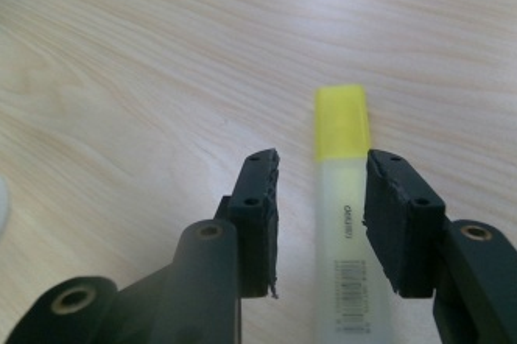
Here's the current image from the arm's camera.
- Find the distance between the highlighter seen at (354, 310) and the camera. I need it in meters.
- It's roughly 0.109 meters from the lens.
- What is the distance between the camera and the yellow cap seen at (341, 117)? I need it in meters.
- Roughly 0.150 meters from the viewpoint.
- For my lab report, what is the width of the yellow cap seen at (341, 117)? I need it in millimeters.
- Probably around 23 millimeters.
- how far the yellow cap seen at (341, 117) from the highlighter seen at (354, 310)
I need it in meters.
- Roughly 0.079 meters in a straight line.
